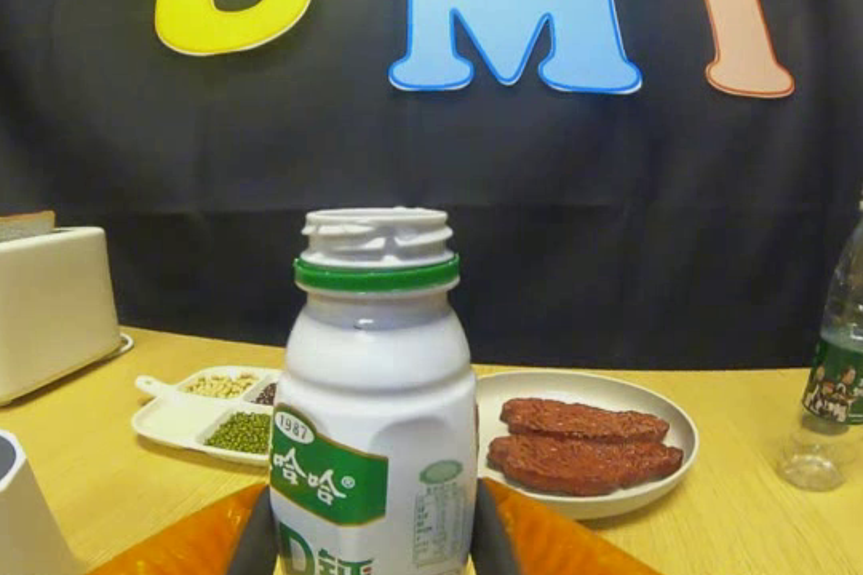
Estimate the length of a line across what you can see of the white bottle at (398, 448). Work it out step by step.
Physical span ≈ 4.6 cm
Edges: (270, 448), (475, 448)
Apparent span = 475 − 270 = 205 px
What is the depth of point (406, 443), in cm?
10.3
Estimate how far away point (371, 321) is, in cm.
10.7
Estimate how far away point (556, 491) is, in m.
0.260
